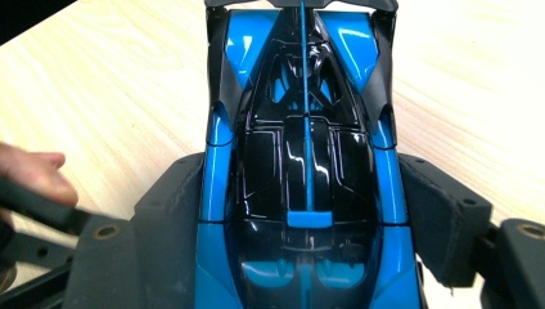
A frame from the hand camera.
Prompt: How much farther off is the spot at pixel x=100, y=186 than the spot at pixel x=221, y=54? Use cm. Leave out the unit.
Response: 15.6

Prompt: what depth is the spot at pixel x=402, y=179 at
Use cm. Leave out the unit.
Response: 8.2

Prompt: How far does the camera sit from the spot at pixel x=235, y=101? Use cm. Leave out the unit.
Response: 8.4

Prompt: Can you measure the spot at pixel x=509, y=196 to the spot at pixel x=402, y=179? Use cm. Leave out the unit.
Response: 17.2

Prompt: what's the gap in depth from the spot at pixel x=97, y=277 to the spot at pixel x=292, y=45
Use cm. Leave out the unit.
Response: 3.6

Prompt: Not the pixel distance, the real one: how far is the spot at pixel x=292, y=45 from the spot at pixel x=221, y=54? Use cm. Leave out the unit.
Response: 2.2

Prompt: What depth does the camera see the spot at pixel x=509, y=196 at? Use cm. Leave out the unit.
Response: 19.5

